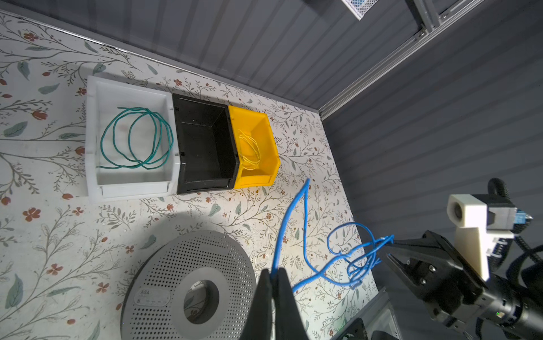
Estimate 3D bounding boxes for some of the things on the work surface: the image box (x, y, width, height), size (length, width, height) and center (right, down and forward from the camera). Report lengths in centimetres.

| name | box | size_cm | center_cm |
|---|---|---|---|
| black bin | [172, 94, 67, 100] | [18.1, 11.7, 7.8] | [-15.1, -4.5, 41.9] |

